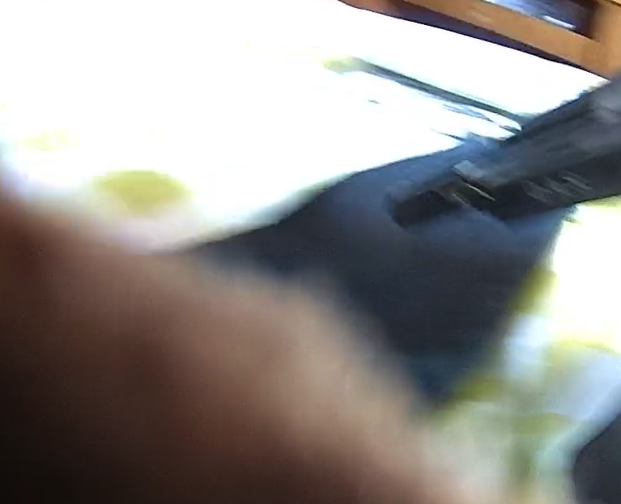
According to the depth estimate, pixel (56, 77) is 21.9 inches from the camera.
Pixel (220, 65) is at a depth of 23.8 inches.
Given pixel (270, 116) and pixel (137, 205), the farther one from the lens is pixel (270, 116).
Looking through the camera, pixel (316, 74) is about 23.8 inches away.
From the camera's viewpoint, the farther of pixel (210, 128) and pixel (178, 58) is pixel (178, 58).
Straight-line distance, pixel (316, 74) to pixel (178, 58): 5.8 inches.
